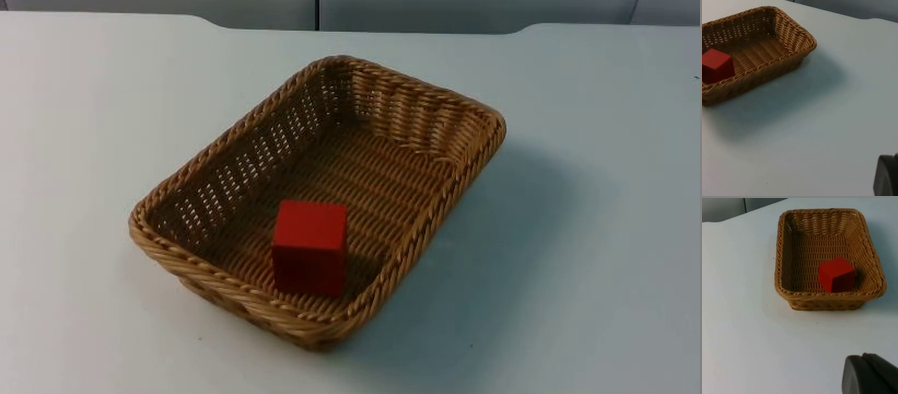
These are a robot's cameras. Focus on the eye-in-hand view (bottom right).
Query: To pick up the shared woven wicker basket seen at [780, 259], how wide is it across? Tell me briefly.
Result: Around 7.9 inches across.
